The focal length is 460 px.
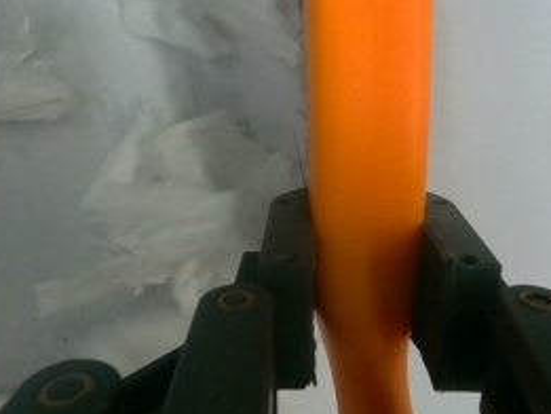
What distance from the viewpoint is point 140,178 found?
149 millimetres

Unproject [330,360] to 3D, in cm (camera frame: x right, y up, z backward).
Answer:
(1.2, -3.4, -10.0)

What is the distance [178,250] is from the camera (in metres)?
0.15

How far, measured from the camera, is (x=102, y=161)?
0.480 ft

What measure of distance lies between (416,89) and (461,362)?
4.9cm

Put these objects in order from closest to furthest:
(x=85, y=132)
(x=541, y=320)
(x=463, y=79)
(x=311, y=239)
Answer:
(x=541, y=320) < (x=311, y=239) < (x=85, y=132) < (x=463, y=79)

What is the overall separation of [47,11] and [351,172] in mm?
110

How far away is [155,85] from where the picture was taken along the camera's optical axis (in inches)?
5.76

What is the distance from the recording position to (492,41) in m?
0.17

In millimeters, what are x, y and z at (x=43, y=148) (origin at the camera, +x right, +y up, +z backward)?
(-69, 17, -142)

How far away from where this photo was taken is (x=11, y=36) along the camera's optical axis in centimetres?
13.8

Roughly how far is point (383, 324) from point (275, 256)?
29 mm

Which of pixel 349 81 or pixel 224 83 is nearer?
pixel 349 81

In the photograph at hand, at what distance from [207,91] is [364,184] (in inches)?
3.18

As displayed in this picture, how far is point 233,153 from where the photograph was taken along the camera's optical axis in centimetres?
15.2

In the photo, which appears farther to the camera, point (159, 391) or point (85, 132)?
point (85, 132)

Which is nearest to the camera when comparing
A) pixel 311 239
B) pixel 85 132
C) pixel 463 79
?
pixel 311 239

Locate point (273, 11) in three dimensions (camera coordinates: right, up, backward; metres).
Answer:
(0.000, 0.064, -0.151)

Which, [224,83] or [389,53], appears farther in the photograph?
[224,83]

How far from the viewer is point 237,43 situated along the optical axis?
149 mm

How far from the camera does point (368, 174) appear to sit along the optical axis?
84mm

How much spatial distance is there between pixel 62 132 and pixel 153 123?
26mm
